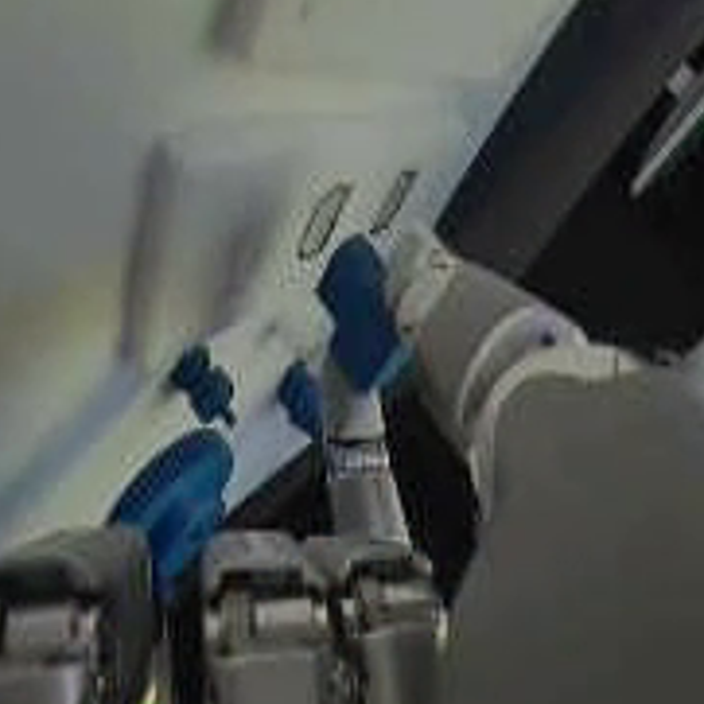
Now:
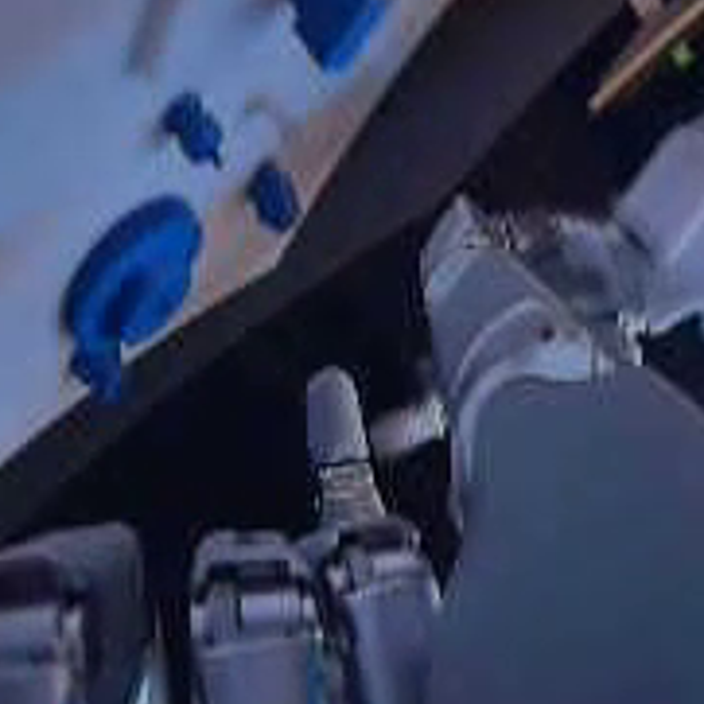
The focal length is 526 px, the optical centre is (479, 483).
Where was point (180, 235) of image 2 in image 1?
[211, 471]
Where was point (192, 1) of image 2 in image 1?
[168, 290]
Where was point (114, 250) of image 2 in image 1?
[142, 501]
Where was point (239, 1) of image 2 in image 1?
[224, 256]
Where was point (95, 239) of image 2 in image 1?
[116, 497]
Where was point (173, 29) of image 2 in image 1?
[153, 320]
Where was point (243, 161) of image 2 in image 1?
[263, 381]
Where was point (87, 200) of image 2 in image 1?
[104, 466]
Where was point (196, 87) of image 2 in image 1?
[198, 344]
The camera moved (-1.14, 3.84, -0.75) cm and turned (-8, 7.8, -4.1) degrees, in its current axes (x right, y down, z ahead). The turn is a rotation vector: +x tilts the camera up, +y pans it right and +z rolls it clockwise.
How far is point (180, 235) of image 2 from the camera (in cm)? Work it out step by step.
Match in image 1: (211, 471)
Lens distortion: too large to triangulate
Estimated depth ≈ 16.9 cm
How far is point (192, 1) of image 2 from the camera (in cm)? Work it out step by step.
Match in image 1: (168, 290)
Lens distortion: too large to triangulate
Estimated depth ≈ 9.4 cm
